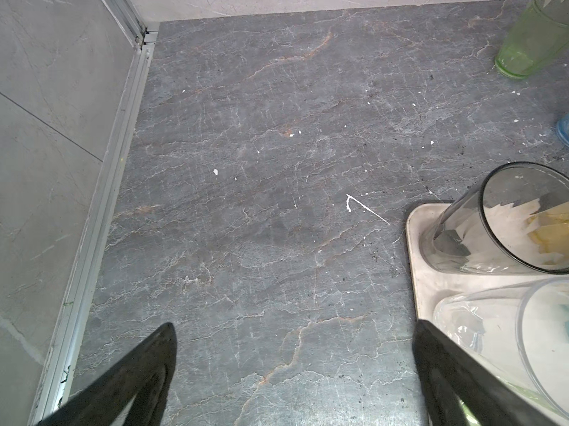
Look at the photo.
Out of pixel (431, 243) and pixel (143, 134), closest to the camera is pixel (431, 243).
Out of pixel (32, 240) and pixel (74, 260), closest to the camera is pixel (32, 240).
Pixel (368, 149) appears at a camera distance of 0.36 m.
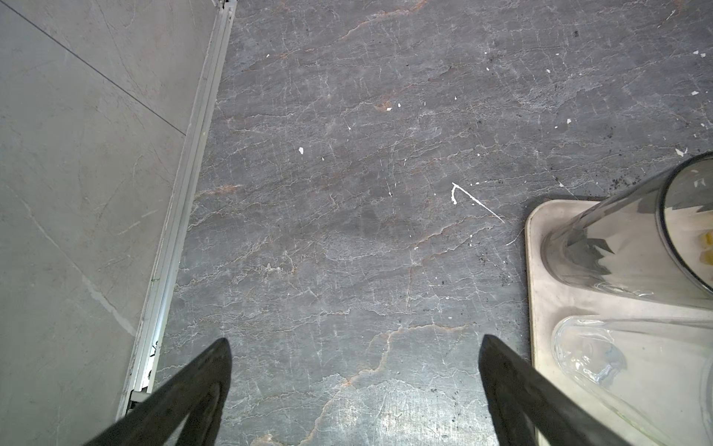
Pixel (276, 264) appears at a camera distance of 0.31 m.
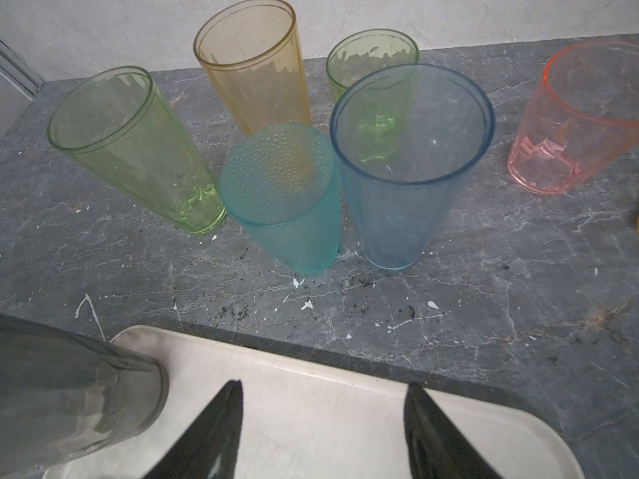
Pixel (620, 123) appears at a camera distance of 0.17 m.
